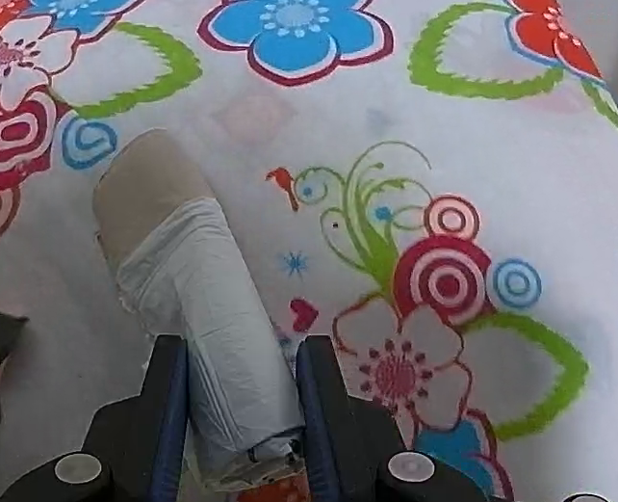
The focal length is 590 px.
Q1. Estimate how far from the lens pixel (600, 25) is. Use meters. No need to be exact.
A1. roughly 0.70 metres

Q2. What's the distance to pixel (393, 93) from the camera position, in meters? No need to be exact.
A2. roughly 0.21 metres

Q3. What's the camera depth reading for pixel (475, 293), in meters? No need to be exact.
A3. roughly 0.16 metres

Q4. Pixel (153, 239) is it farther from camera than pixel (218, 46)?
A4. no

Q5. Pixel (84, 295): less than 0.3 metres from camera?
A5. yes

Q6. For this image, determine the depth of pixel (85, 66). Use meters. No need to be exact.
A6. roughly 0.23 metres

Q7. Find the real distance, not the image one, between pixel (600, 25) and pixel (218, 46). Use meters. No need to be exact.
A7. roughly 0.68 metres

